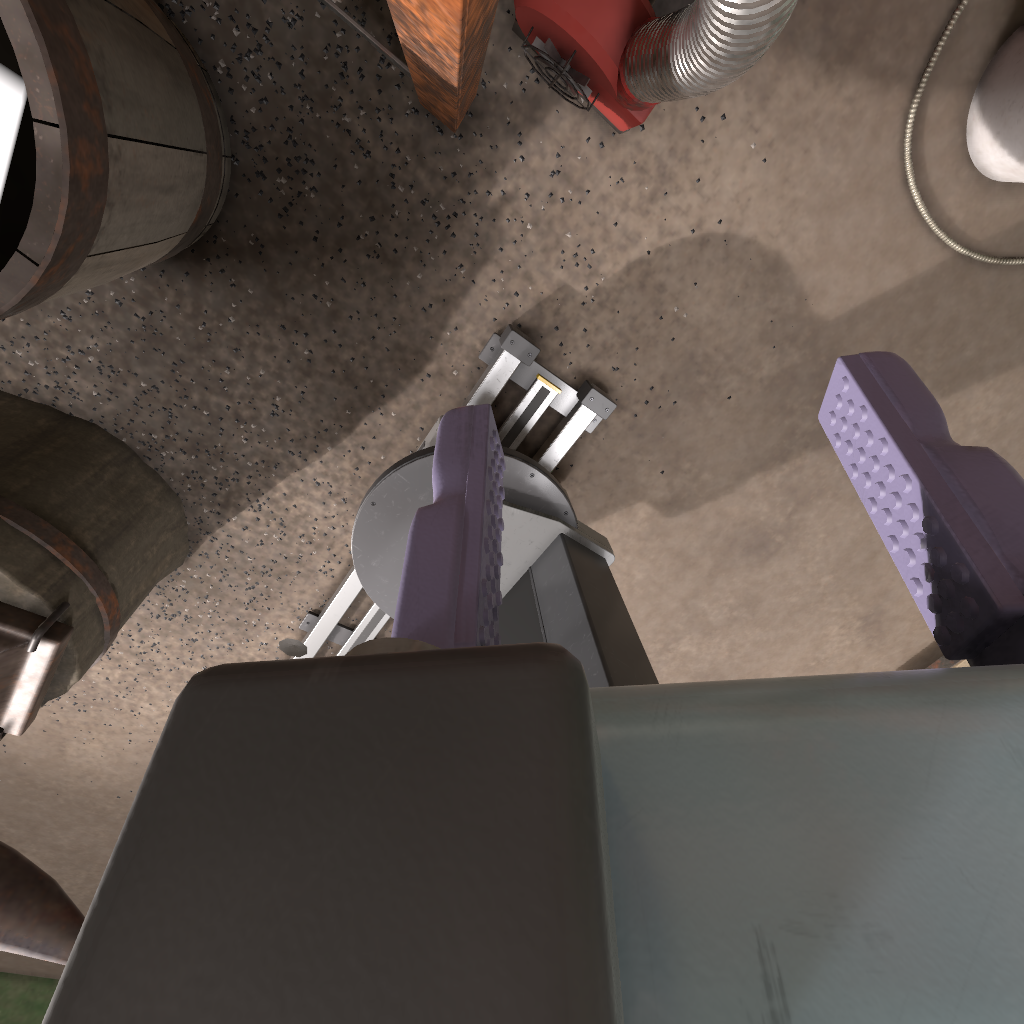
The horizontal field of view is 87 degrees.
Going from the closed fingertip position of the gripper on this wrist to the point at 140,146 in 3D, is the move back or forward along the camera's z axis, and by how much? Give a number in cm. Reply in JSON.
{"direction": "forward", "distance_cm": 47.2}

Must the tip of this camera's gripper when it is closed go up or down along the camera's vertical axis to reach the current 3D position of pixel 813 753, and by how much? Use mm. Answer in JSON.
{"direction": "down", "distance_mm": 40}

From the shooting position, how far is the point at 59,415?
105.3 centimetres

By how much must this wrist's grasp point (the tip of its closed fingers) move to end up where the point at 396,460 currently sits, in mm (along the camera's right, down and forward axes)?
(-252, -96, 1066)

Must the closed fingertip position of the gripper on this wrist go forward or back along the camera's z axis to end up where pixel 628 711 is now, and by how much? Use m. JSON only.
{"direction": "back", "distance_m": 0.063}

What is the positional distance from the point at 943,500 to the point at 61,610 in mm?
1096

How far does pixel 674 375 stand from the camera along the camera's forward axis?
114.8cm

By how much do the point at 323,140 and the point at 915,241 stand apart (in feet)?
3.69

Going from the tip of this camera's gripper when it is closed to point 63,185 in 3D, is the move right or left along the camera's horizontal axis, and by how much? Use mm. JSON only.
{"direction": "left", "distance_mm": 400}

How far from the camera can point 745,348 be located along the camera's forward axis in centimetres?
113.3

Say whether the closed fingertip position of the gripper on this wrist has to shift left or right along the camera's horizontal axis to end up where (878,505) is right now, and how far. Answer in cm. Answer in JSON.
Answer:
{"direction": "right", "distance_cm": 6.6}

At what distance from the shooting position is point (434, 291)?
101.8cm

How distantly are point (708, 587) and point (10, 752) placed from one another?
200.7 cm

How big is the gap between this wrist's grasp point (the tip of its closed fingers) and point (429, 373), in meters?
1.03

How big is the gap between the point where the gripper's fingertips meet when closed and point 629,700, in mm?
74

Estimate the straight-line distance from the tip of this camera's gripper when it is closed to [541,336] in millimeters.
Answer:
1020

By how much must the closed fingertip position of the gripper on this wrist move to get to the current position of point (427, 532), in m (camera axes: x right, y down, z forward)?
(-0.012, 0.021, -0.027)

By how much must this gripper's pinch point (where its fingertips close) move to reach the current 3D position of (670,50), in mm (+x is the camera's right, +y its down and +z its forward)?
(177, -492, 475)

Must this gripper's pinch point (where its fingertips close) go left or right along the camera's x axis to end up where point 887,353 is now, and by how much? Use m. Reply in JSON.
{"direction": "right", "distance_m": 0.072}

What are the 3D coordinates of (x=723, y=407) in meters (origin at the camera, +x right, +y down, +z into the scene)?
(0.472, -0.233, 1.196)
